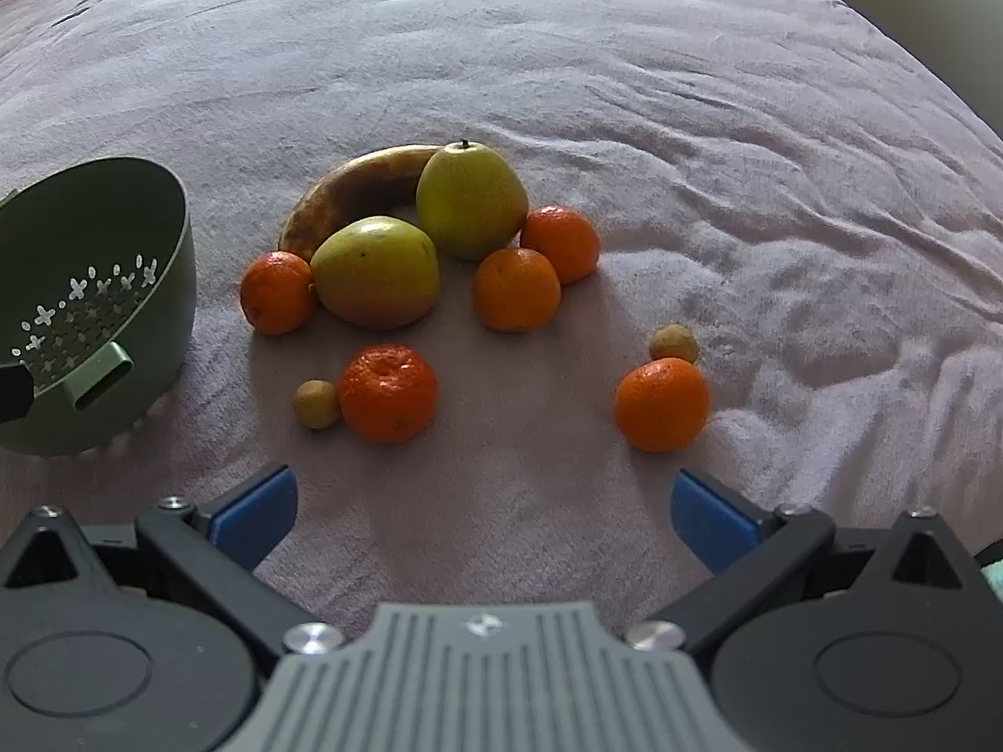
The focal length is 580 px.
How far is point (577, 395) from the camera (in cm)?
29.3
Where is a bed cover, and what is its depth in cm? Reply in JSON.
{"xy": [573, 45], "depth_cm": 51.4}
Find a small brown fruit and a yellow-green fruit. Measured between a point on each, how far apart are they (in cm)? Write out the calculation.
Small brown fruit: pixel (317, 404), depth ≈ 27.1 cm
Yellow-green fruit: pixel (377, 272), depth ≈ 28.6 cm
Gap in the image plane ≈ 7.0 cm
Depth gap = 28.6 - 27.1 = 1.5 cm
Distance = √(gap in the image plane² + depth gap²) = √(7.0² + 1.5²) = 7.2 cm
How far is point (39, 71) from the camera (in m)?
0.576
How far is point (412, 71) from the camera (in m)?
0.480
